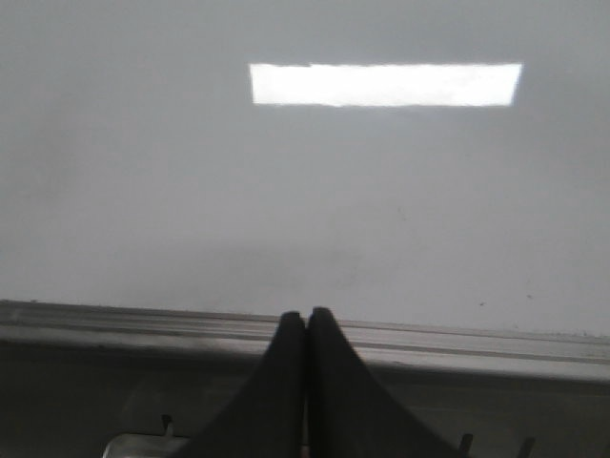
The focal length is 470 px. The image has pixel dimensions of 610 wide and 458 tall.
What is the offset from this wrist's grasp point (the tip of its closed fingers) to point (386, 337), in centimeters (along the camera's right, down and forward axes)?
(3.4, 2.1, 9.1)

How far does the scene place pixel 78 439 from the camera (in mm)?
339

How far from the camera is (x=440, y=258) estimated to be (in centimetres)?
21.5

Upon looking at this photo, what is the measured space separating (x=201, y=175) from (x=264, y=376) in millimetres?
162

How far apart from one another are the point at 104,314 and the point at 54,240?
1.75 inches

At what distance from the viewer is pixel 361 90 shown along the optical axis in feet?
0.76

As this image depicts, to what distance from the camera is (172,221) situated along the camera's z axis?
0.23 m

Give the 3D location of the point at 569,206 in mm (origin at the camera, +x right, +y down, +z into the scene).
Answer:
(119, -6, 215)

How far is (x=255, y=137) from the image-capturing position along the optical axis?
233 millimetres

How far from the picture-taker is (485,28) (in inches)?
9.09

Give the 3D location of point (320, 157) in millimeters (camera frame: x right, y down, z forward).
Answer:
(6, -30, 228)

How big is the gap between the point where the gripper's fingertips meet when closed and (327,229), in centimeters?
10.8

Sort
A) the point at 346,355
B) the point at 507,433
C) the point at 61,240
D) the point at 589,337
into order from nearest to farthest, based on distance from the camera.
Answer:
the point at 346,355 < the point at 589,337 < the point at 61,240 < the point at 507,433

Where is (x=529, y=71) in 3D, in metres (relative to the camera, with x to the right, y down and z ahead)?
(0.106, -0.071, 0.226)

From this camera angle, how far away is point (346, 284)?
0.22 metres

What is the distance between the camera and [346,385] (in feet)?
0.26

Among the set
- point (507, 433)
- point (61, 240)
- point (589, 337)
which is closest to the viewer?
point (589, 337)

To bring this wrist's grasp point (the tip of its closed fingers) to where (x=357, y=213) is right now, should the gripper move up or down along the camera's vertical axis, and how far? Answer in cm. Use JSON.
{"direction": "up", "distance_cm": 3.5}

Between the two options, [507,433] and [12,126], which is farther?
[507,433]

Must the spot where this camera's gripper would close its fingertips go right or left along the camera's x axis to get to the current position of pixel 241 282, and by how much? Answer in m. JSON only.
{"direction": "left", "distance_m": 0.032}

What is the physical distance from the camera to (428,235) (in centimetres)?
21.7

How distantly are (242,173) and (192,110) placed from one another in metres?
0.04

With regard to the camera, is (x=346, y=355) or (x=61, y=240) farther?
(x=61, y=240)

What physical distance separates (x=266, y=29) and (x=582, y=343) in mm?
211

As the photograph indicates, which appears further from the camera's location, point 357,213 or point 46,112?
point 46,112

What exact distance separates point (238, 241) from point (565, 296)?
0.15m

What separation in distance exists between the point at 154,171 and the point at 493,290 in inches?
6.70
